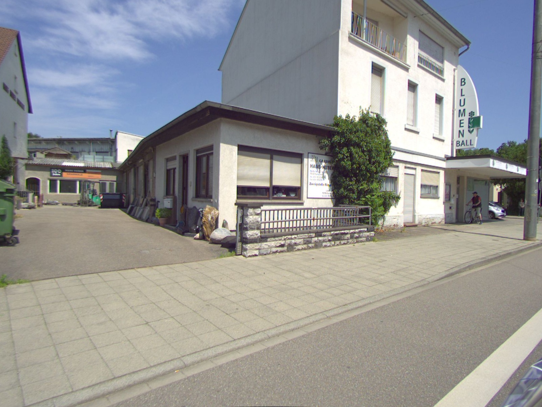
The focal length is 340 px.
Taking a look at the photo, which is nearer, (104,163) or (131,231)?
(131,231)

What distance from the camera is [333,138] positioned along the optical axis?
11.5 m

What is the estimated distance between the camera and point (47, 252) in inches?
276

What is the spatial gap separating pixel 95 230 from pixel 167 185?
4020mm

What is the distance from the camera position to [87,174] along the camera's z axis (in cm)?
3140

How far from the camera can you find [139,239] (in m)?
8.96

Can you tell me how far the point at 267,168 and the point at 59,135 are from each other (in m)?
40.1

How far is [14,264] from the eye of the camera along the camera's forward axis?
19.4 feet

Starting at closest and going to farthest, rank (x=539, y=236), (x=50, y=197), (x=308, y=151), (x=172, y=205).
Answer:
1. (x=308, y=151)
2. (x=172, y=205)
3. (x=539, y=236)
4. (x=50, y=197)

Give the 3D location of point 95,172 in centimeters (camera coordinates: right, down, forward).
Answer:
(-1655, -283, 3169)

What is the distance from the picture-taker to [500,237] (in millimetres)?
12870

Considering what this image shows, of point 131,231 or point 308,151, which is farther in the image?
point 308,151

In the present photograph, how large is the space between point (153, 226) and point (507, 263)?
10.5m

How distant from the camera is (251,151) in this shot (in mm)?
9865

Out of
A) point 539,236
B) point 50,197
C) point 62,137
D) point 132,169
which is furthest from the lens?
point 62,137

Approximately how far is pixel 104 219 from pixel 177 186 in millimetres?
4754

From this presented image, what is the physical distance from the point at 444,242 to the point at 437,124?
369 inches

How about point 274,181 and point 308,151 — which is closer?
point 274,181

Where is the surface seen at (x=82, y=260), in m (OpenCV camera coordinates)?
(-3.50, 1.02, 6.28)

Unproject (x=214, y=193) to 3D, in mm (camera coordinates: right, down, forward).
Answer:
(-1590, -257, 9415)

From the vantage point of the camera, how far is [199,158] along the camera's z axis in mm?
10872

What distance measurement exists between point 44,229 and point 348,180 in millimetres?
10070

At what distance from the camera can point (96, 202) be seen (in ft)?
94.5
